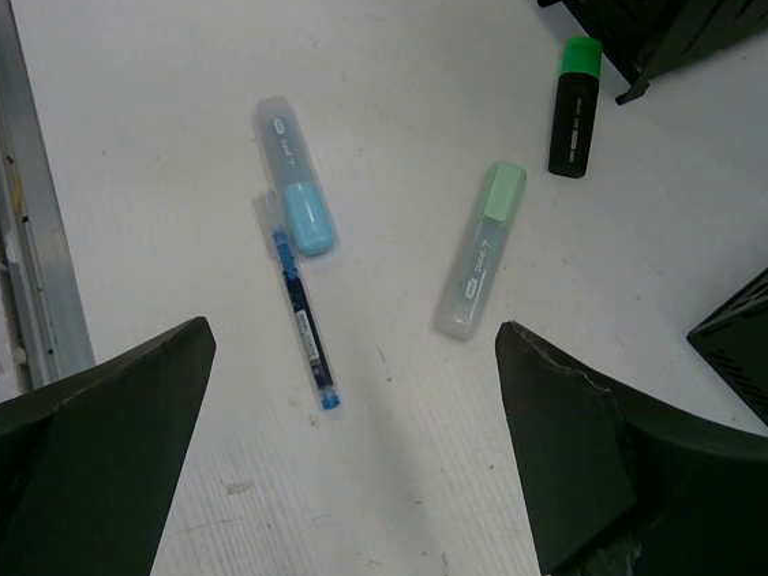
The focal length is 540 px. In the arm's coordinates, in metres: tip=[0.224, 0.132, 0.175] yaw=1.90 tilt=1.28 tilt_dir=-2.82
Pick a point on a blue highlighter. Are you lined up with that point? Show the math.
Blue highlighter: pixel (307, 212)
Where the gripper would land, going straight down: (358, 415)
Offset right in the image ≈ -0.033 m
Offset up in the image ≈ 0.118 m
Image right, in the arm's axes = (cos(yaw), sin(yaw)) = (cos(1.90), sin(1.90)) = (-0.323, 0.946)
Image up, in the arm's axes = (-sin(yaw), cos(yaw)) = (-0.946, -0.323)
Move = offset right * image right + offset up * image up = -0.033 * (-0.323, 0.946) + 0.118 * (-0.946, -0.323) = (-0.101, -0.069) m
New position = tip + move = (0.224, 0.132) + (-0.101, -0.069) = (0.123, 0.063) m
Length of the move = sqrt((-0.101)^2 + (-0.069)^2) = 0.122 m
Lined up (within 0.02 m)? 0.122 >= 0.02, so no
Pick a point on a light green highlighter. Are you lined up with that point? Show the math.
Light green highlighter: pixel (461, 309)
Where the gripper would land, going straight down: (358, 415)
Offset right in the image ≈ 0.058 m
Offset up in the image ≈ 0.058 m
Image right, in the arm's axes = (cos(yaw), sin(yaw)) = (cos(1.90), sin(1.90)) = (-0.323, 0.946)
Image up, in the arm's axes = (-sin(yaw), cos(yaw)) = (-0.946, -0.323)
Move = offset right * image right + offset up * image up = 0.058 * (-0.323, 0.946) + 0.058 * (-0.946, -0.323) = (-0.074, 0.036) m
New position = tip + move = (0.224, 0.132) + (-0.074, 0.036) = (0.150, 0.168) m
Length of the move = sqrt((-0.074)^2 + 0.036^2) = 0.082 m
Lined up (within 0.02 m)? 0.082 >= 0.02, so no
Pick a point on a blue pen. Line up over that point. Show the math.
Blue pen: pixel (268, 202)
Where the gripper would land, going straight down: (358, 415)
Offset right in the image ≈ -0.061 m
Offset up in the image ≈ 0.134 m
Image right, in the arm's axes = (cos(yaw), sin(yaw)) = (cos(1.90), sin(1.90)) = (-0.323, 0.946)
Image up, in the arm's axes = (-sin(yaw), cos(yaw)) = (-0.946, -0.323)
Move = offset right * image right + offset up * image up = -0.061 * (-0.323, 0.946) + 0.134 * (-0.946, -0.323) = (-0.107, -0.101) m
New position = tip + move = (0.224, 0.132) + (-0.107, -0.101) = (0.117, 0.031) m
Length of the move = sqrt((-0.107)^2 + (-0.101)^2) = 0.147 m
Lined up before moving (within 0.02 m)? 0.147 >= 0.02, so no
